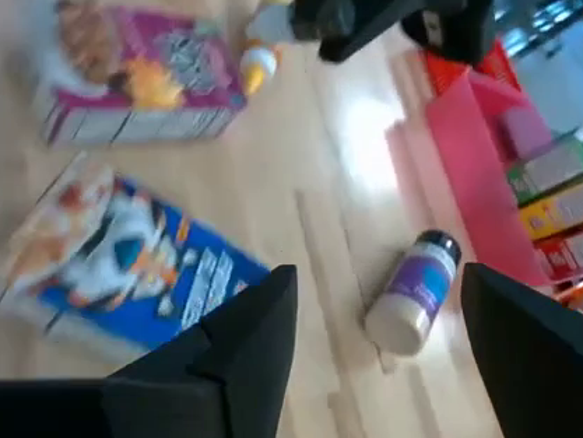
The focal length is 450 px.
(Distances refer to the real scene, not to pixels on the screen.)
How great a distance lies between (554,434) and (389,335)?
0.28 m

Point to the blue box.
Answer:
(112, 269)

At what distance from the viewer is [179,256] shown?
0.25m

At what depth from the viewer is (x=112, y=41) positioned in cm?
27.3

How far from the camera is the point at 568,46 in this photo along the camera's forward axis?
330.5 cm

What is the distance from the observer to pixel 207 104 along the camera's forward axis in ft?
0.98

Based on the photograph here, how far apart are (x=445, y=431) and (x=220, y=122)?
0.30 m

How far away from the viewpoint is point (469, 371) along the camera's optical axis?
0.40 meters

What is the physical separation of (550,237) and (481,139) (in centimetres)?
15.4

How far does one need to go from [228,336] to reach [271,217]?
0.899ft

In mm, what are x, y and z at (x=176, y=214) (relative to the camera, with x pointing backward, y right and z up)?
(-256, -61, 2)

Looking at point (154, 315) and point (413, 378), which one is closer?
point (154, 315)

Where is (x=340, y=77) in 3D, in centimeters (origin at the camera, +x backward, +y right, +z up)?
(-46.2, 5.1, 14.5)

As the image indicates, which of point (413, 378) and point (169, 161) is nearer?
point (169, 161)

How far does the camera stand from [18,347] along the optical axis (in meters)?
0.23

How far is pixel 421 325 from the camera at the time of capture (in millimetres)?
323

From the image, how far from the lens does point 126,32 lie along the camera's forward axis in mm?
281

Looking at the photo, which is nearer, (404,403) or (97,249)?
(97,249)
